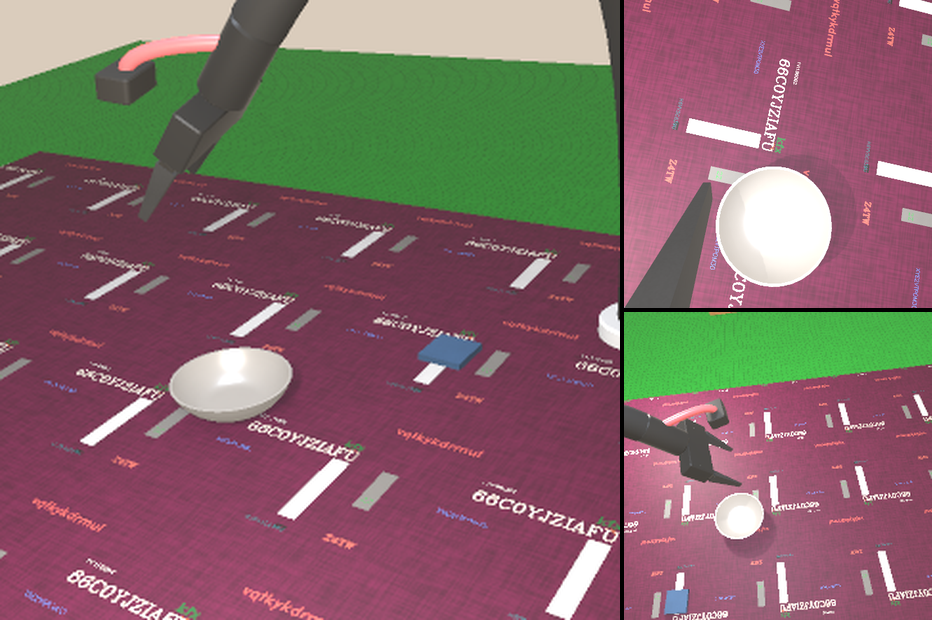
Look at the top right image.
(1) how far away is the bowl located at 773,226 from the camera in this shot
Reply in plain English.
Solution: The range from the camera to the bowl located at 773,226 is 33.8cm.
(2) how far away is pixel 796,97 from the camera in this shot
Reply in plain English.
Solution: The range from the camera to pixel 796,97 is 37.3cm.
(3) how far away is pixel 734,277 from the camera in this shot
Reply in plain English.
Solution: The range from the camera to pixel 734,277 is 32.6cm.
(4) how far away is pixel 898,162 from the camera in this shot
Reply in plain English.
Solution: The range from the camera to pixel 898,162 is 38.3cm.
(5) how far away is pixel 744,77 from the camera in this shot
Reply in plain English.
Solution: The range from the camera to pixel 744,77 is 36.4cm.
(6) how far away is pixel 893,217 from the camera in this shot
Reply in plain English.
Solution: The range from the camera to pixel 893,217 is 37.0cm.
